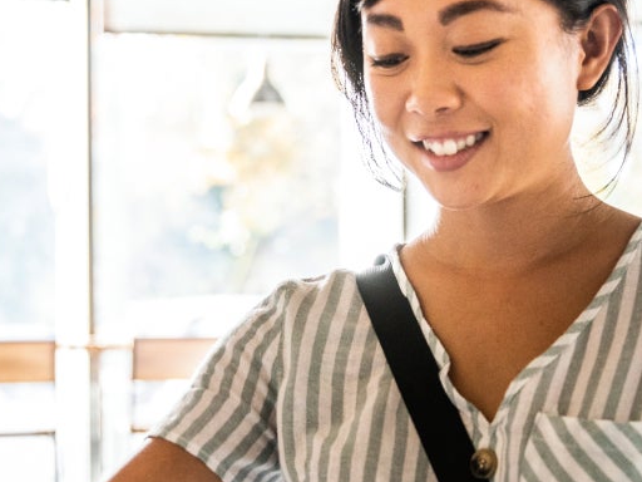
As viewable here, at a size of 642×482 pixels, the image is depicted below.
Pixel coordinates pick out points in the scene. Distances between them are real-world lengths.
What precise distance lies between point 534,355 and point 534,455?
0.12m

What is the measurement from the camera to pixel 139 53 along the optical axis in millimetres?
6285

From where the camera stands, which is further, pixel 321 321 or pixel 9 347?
pixel 9 347

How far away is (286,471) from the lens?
1.24m

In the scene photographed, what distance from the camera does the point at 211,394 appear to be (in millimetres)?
1263

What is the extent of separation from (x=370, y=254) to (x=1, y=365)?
176 centimetres

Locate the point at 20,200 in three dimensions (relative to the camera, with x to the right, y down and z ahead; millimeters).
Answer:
(-1384, -187, 6254)

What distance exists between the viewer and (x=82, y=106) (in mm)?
6211

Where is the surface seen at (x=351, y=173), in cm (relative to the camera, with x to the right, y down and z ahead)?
(15, -32, 647)

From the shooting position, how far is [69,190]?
6228 mm

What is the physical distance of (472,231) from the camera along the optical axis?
1272 millimetres

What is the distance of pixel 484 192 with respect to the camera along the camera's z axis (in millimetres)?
1190

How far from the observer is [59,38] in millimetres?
6270

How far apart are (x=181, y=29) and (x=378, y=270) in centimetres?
514

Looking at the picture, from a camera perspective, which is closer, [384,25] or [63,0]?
[384,25]

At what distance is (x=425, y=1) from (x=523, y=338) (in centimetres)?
31

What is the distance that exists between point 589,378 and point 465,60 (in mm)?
293

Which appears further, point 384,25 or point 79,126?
point 79,126

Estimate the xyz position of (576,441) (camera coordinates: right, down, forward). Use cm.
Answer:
(21, 16, 110)

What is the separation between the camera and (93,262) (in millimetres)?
6188

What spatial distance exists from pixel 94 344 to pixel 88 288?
350 mm
